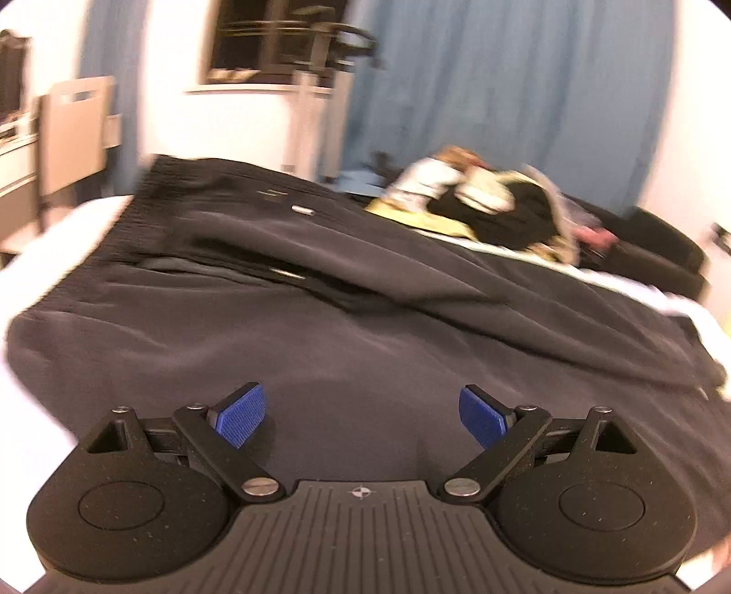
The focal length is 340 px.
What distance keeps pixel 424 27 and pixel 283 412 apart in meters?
1.560

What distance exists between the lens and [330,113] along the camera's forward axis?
1062mm

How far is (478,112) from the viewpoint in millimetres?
1303

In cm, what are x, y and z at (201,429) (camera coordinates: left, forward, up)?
(4.3, 8.0, -3.4)

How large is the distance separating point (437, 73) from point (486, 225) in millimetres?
769

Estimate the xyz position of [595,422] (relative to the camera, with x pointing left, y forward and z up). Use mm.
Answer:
(-66, 75, -33)

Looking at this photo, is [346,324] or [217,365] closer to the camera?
[217,365]

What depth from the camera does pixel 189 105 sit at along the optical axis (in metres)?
1.349

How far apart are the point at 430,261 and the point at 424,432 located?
0.703 feet

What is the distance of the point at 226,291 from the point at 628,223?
2011 millimetres

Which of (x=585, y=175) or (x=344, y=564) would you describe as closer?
(x=344, y=564)

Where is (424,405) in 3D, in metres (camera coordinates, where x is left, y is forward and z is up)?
(-0.048, 0.249, -0.076)

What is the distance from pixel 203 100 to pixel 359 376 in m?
1.715

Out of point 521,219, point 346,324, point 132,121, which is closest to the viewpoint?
point 346,324

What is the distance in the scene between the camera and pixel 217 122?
4.588 feet

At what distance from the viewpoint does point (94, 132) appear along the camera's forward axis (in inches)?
31.06

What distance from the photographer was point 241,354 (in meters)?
0.251

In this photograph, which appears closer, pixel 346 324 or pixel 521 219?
pixel 346 324

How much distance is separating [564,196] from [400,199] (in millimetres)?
954

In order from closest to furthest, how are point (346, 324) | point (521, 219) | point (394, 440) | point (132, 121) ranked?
point (394, 440) < point (346, 324) < point (521, 219) < point (132, 121)

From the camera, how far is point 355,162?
1468mm

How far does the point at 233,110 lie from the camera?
136.8cm

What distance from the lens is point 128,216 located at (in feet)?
1.152
